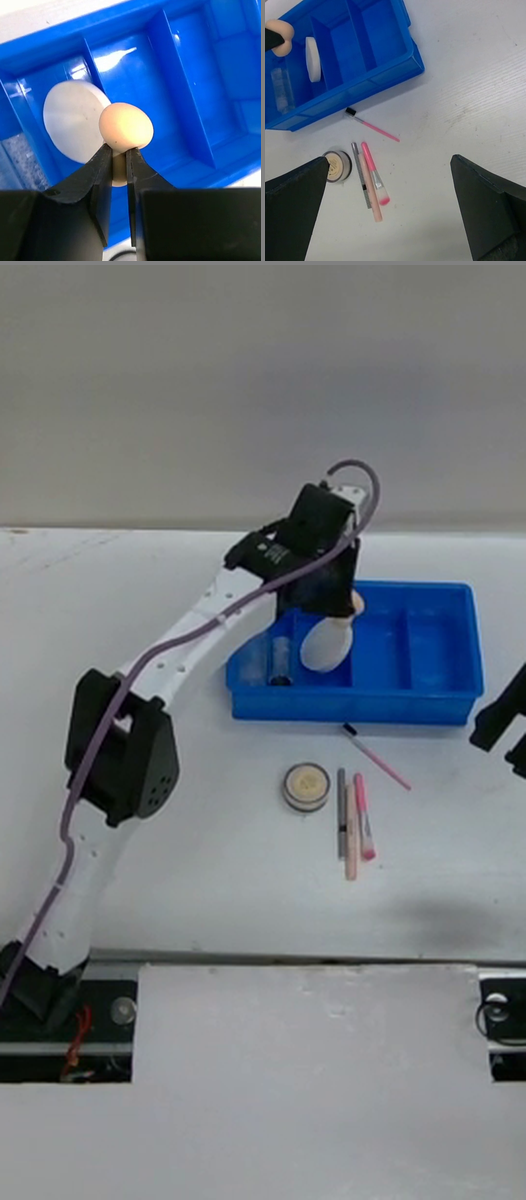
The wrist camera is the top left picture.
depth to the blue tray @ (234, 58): 27 centimeters.
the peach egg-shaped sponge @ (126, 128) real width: 3 centimeters.
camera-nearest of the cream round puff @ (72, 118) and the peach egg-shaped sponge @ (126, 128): The peach egg-shaped sponge.
